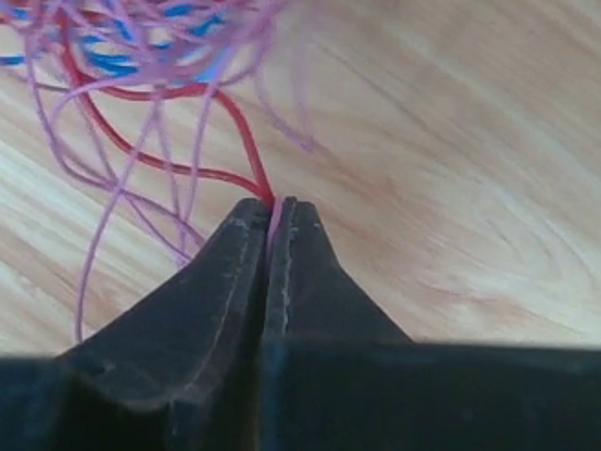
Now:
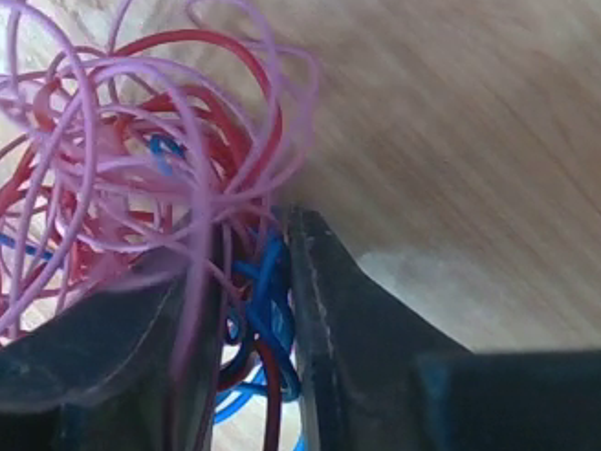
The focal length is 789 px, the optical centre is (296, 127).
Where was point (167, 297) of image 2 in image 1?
on the gripper
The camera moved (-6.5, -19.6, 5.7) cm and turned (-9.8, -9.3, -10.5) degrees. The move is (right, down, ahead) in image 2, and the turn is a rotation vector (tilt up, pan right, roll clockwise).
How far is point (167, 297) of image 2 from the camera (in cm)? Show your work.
Match in image 1: it moves with the camera, so can't triangulate
Depth ≈ 9.5 cm
